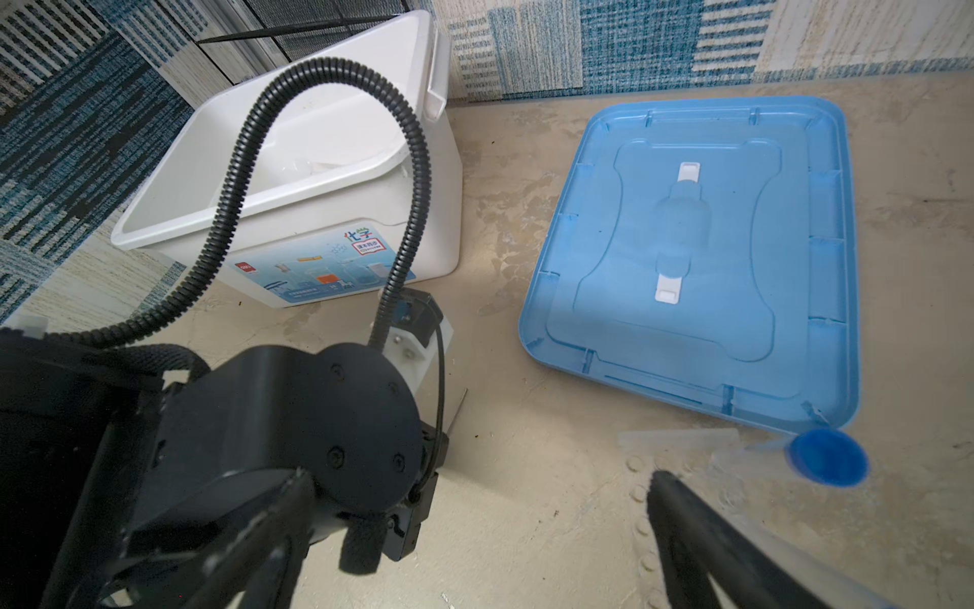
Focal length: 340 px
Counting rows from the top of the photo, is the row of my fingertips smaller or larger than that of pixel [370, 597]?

Smaller.

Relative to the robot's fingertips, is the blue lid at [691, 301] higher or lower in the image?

Higher.

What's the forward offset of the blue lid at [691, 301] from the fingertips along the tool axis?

0.21 meters.

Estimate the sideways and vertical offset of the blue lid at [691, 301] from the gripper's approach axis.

Right: 0.19 meters, down: 0.05 meters.

